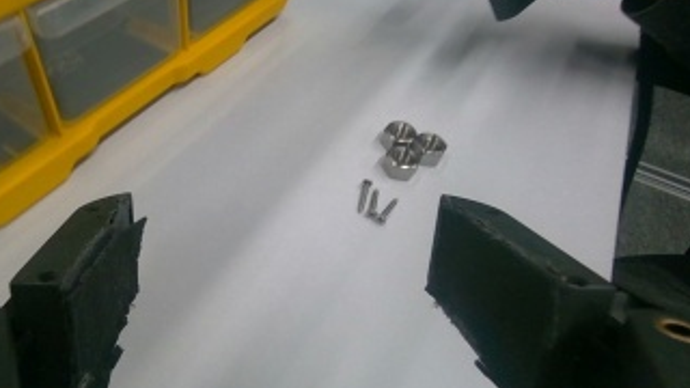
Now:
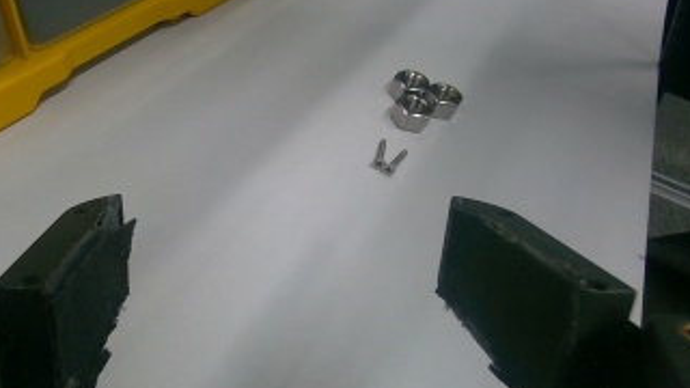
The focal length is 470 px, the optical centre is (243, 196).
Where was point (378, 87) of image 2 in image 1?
[370, 138]
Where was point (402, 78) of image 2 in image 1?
[391, 130]
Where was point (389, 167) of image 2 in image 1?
[380, 216]
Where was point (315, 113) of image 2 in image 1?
[315, 167]
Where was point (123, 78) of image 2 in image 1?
[143, 141]
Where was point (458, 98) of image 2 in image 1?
[442, 146]
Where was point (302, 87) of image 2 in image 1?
[303, 141]
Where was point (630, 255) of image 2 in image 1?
hidden
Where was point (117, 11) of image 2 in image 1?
[135, 82]
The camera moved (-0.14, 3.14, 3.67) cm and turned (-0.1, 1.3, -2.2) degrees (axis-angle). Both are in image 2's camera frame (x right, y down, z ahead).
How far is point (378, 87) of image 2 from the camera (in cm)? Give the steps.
Same point in image 1: (370, 138)
Lens distortion: small
With the camera's turn undone = (370, 138) rotated by (0.1, -1.3, 2.2) degrees = (361, 142)
Parallax in y = 142 − 87 = 55 px
Pixels from centre = 142 − 196 = -54 px
Depth = (focal length × move down − pixels from centre × move ahead) ÷ parallax = (470 × 3.14 − (-54) × 3.67) ÷ 55 = (1475.8 − (-198.18)) ÷ 55 = 1673.98 ÷ 55 = 30.4 cm
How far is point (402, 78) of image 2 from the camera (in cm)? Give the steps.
Same point in image 1: (391, 130)
Lens distortion: small
With the camera's turn undone = (391, 130) rotated by (0.1, -1.3, 2.2) degrees = (382, 135)
Parallax in y = 135 − 78 = 57 px
Pixels from centre = 135 − 196 = -61 px
Depth = (focal length × move down − pixels from centre × move ahead) ÷ parallax = (470 × 3.14 − (-61) × 3.67) ÷ 57 = (1475.8 − (-223.87)) ÷ 57 = 1699.67 ÷ 57 = 29.8 cm
